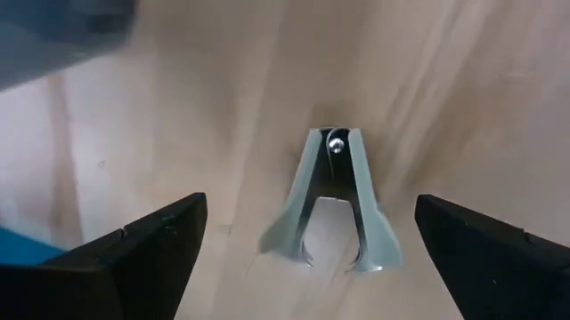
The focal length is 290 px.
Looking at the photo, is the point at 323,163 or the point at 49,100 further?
the point at 49,100

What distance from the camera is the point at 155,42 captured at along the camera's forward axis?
0.361 ft

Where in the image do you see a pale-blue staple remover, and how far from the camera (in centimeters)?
(337,182), 10.7 centimeters

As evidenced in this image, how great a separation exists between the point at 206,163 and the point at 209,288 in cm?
8.3

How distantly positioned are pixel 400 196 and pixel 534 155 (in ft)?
0.156

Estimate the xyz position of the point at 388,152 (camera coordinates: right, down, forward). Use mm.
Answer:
(39, -4, 111)

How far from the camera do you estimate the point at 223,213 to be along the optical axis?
141mm

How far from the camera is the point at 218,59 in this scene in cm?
10.8

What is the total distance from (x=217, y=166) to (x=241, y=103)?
0.032 metres

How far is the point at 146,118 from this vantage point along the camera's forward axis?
0.126m

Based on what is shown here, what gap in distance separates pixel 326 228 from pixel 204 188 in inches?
2.36

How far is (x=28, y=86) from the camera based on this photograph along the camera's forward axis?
131mm

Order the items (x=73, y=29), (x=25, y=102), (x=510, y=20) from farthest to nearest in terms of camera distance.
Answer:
(x=25, y=102)
(x=73, y=29)
(x=510, y=20)

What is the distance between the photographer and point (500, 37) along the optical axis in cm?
8.8

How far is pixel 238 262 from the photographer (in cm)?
15.4

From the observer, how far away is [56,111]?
0.134 m

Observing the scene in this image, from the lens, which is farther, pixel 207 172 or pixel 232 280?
pixel 232 280

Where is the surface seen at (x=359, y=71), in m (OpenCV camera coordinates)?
(0.025, -0.032, 0.100)
